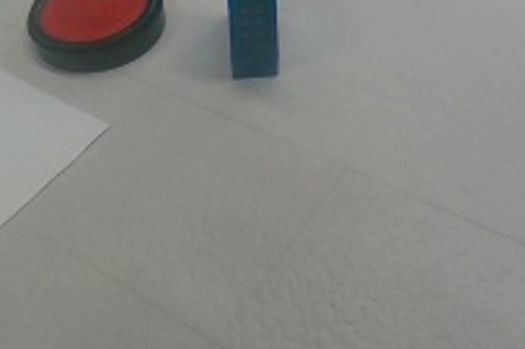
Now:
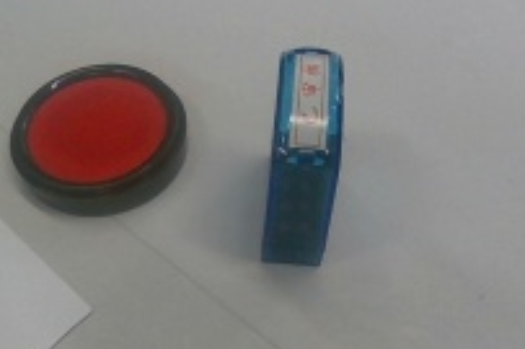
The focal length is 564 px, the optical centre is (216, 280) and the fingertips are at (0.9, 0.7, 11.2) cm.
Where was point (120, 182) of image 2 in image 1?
[116, 37]
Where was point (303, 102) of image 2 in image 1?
out of view
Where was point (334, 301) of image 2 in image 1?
[292, 93]
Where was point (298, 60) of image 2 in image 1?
out of view
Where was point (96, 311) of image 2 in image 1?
[111, 126]
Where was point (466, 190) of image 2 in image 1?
[383, 13]
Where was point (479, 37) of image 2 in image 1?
out of view
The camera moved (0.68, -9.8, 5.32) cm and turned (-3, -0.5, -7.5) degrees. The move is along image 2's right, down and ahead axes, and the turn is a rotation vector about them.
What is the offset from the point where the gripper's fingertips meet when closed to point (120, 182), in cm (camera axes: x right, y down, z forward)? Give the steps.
Same point in image 1: (116, 37)
Lens distortion: small
Without the rotation = (116, 37) rotated by (3, 0.5, 7.5) degrees = (154, -9)
Parallax in y = -9 - 182 = -191 px
Pixels from centre = -9 - 280 = -289 px
Depth = (focal length * move down - pixels from centre * move ahead) / parallax = (564 * (-9.8) - (-289) * 5.32) / (-191) = (-5527.2 - (-1537.48)) / (-191) = -3989.72 / (-191) = 20.9 cm
Right of the camera = (x - centre x) * depth / focal length = (120 - 216) * 20.9 / 564 = -3.6 cm
Down from the camera = (y - centre y) * depth / focal length = (182 - 280) * 20.9 / 564 = -3.6 cm
Offset = (right, down, depth) - fingertips = (-3.6, -3.6, 20.9) - (0.9, 0.7, 11.2) = (-4.5, -4.3, 9.7) cm
Between the fingers? no
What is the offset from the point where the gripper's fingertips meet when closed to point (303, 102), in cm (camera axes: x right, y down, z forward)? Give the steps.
Same point in image 1: out of view, so can't triangulate
Estimated depth ~ 16.4 cm
Right of the camera = (x - centre x) * depth / focal length = (303 - 216) * 16.4 / 564 = 2.5 cm
Down from the camera = (y - centre y) * depth / focal length = (102 - 280) * 16.4 / 564 = -5.2 cm
Offset = (right, down, depth) - fingertips = (2.5, -5.2, 16.4) - (0.9, 0.7, 11.2) = (1.6, -5.9, 5.2) cm
Between the fingers? no
